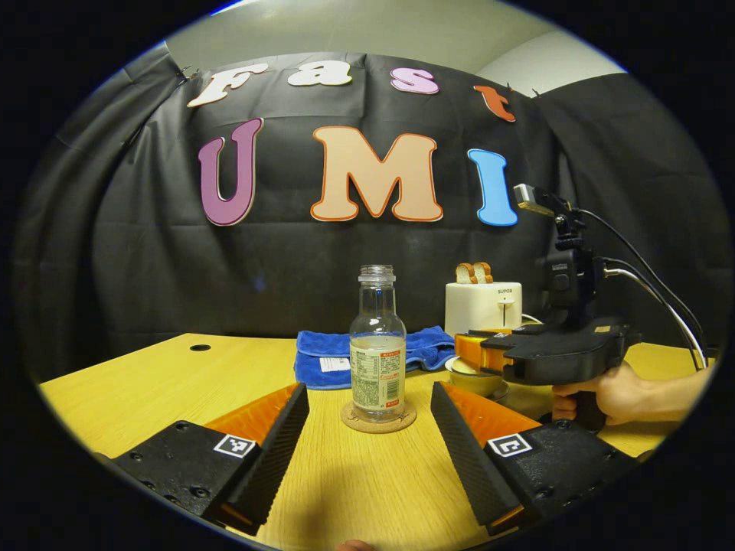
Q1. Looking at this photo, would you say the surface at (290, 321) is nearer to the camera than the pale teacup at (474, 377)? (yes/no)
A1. No.

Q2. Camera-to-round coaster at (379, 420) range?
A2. Approximately 8.7 in.

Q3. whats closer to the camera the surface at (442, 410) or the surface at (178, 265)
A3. The surface at (442, 410).

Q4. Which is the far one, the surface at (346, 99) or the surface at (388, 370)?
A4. The surface at (346, 99).

